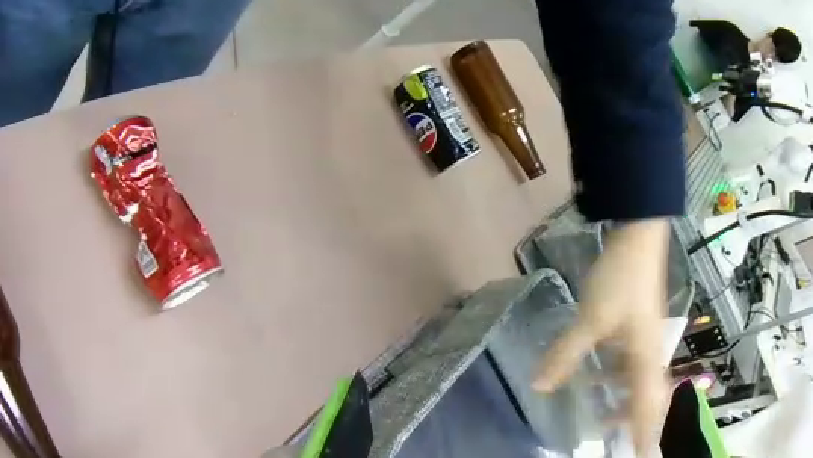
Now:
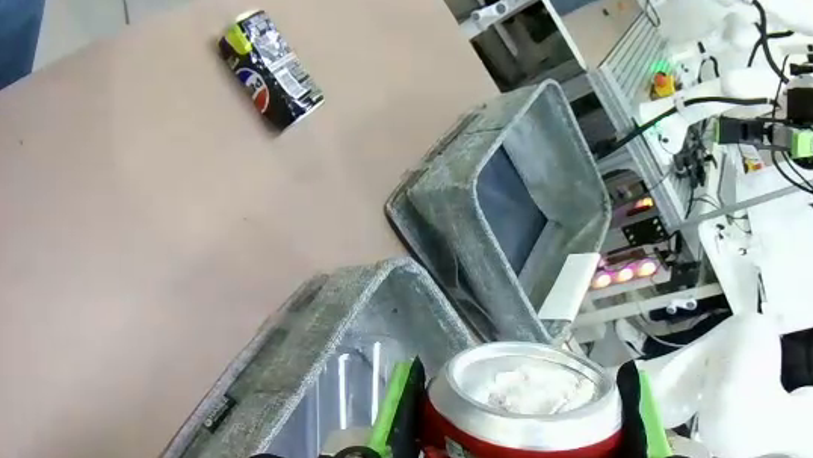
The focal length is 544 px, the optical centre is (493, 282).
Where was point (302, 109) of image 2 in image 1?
[465, 153]
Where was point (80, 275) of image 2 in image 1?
[281, 234]
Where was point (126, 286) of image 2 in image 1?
[318, 254]
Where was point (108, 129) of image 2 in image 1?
[311, 130]
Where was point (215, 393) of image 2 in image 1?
[376, 365]
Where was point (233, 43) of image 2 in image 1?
[410, 89]
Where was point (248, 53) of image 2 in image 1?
[424, 99]
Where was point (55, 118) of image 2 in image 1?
[269, 107]
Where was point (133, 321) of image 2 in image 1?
[320, 284]
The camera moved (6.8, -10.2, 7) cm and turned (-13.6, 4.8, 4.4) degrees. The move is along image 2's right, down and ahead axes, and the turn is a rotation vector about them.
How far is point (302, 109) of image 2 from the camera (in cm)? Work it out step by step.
In image 1: (465, 153)
Lens distortion: too large to triangulate
Depth by eye ≈ 41.9 cm
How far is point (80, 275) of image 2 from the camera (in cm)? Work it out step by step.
In image 1: (281, 234)
Lens distortion: too large to triangulate
Depth by eye ≈ 27.2 cm
